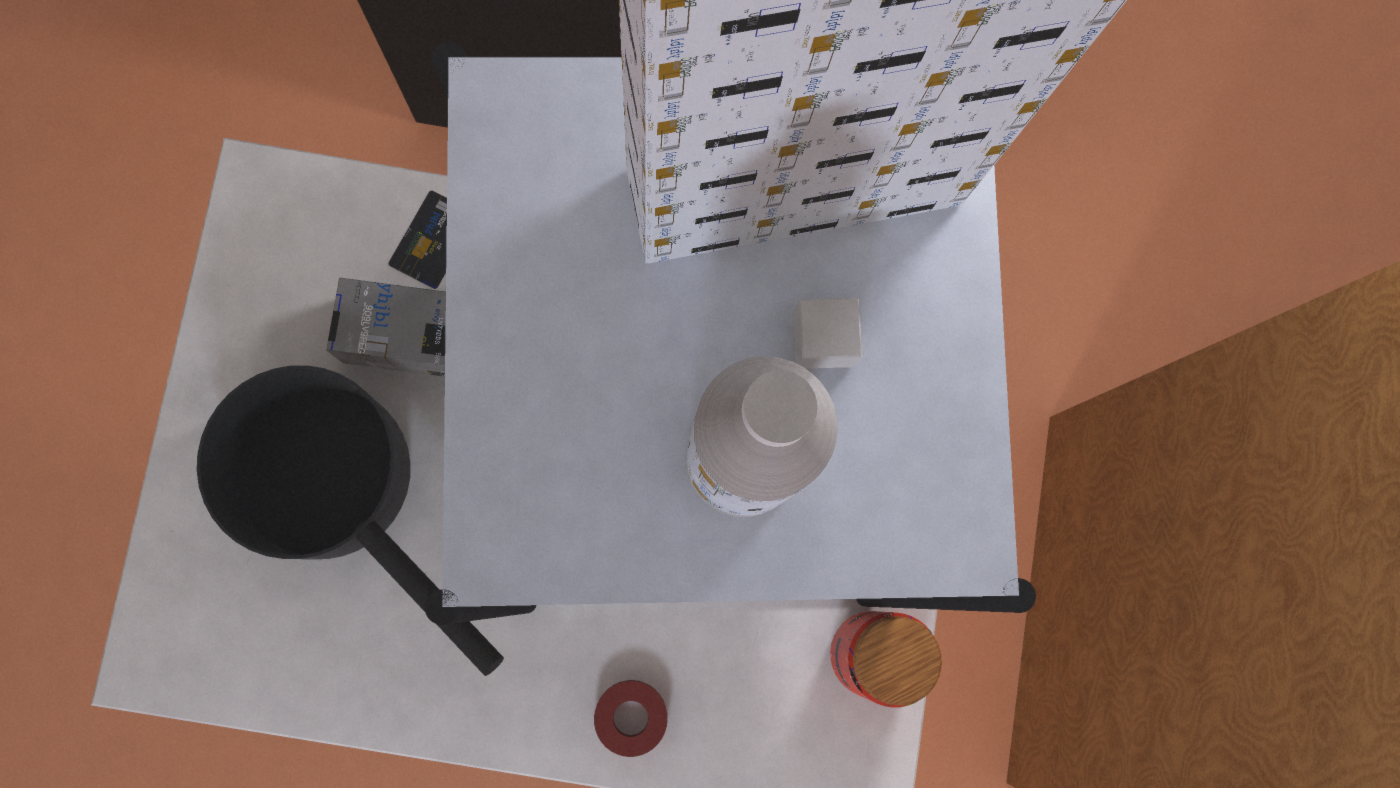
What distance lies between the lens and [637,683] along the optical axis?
3.851 ft

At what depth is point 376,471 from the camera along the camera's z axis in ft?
3.966

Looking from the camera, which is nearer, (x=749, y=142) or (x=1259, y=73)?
(x=749, y=142)

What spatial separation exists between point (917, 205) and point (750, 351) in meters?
0.126

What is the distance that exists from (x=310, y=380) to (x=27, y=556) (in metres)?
1.041

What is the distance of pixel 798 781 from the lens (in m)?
1.185

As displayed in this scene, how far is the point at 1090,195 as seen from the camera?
210.5cm

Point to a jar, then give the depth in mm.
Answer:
[886, 657], 1074 mm

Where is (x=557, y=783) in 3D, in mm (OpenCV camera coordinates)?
(-214, 585, 1924)

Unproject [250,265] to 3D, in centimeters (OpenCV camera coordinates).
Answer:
(-43.5, -12.4, 123.9)

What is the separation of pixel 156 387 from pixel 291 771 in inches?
24.59

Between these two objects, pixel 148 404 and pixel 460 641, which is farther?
pixel 148 404

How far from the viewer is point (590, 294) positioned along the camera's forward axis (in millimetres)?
732

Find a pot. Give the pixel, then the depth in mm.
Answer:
(316,479), 1205 mm

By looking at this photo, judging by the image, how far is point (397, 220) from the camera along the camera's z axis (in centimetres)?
125.2

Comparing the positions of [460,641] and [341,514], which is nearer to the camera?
[460,641]

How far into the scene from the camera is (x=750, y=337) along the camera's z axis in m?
0.732

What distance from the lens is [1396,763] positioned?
38.66 inches

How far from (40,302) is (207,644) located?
107.2 centimetres
